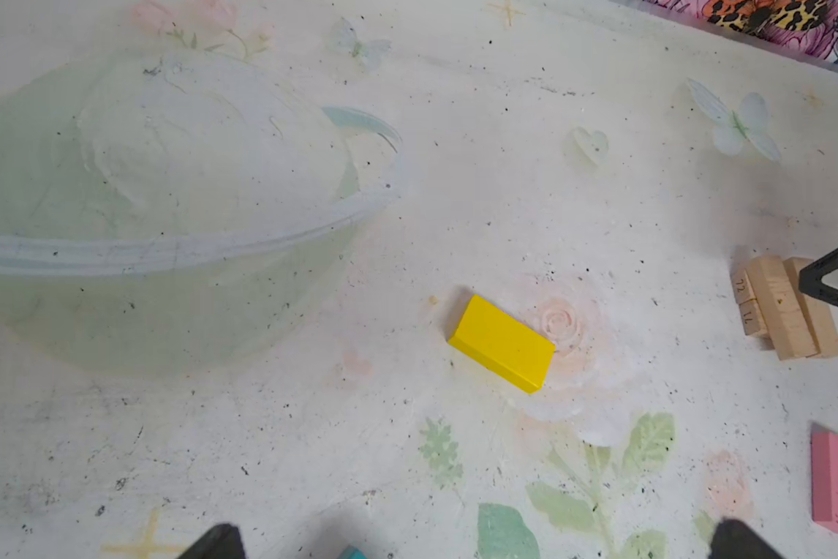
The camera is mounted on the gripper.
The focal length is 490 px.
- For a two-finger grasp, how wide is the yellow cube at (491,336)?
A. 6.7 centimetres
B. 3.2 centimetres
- B
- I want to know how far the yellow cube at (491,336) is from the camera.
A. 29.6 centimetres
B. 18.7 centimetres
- A
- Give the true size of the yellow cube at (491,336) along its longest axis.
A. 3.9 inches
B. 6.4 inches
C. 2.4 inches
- C
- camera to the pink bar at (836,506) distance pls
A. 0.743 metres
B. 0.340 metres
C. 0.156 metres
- B
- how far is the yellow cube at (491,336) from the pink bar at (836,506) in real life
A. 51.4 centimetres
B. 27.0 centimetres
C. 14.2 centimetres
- B
